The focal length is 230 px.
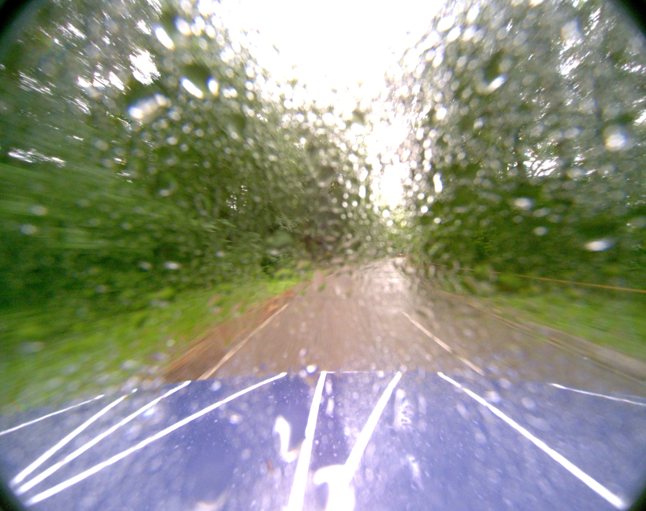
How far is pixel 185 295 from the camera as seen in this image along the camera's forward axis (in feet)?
26.7

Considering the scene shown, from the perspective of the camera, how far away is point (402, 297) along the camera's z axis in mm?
8683

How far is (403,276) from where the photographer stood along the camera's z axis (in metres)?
15.6

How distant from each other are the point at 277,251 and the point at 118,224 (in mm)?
9225

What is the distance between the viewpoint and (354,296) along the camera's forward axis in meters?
8.59

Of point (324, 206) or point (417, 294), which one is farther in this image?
point (324, 206)

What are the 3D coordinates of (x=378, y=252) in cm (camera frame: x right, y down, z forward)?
(1669, -168, 6958)

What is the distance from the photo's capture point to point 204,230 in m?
6.72

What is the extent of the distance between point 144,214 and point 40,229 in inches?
83.9

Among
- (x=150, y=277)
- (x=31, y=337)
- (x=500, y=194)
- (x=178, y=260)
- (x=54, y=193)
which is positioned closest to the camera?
(x=31, y=337)

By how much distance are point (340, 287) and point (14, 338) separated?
931 cm

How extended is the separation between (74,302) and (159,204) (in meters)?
3.85

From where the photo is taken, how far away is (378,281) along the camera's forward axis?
13.1m

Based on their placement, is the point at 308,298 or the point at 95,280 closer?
the point at 95,280

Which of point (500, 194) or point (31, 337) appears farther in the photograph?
point (500, 194)

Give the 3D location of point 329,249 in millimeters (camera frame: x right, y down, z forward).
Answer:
(787, -1354, 36111)

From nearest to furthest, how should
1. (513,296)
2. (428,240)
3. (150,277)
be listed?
1. (150,277)
2. (513,296)
3. (428,240)

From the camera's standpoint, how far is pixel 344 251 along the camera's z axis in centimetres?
3965

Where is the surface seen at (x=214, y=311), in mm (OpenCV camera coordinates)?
(-2558, 1239, 5275)

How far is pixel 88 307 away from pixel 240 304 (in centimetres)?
309

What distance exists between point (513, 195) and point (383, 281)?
13.9m

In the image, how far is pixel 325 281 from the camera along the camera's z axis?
13424 millimetres

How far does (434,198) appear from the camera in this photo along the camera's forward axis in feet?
90.1
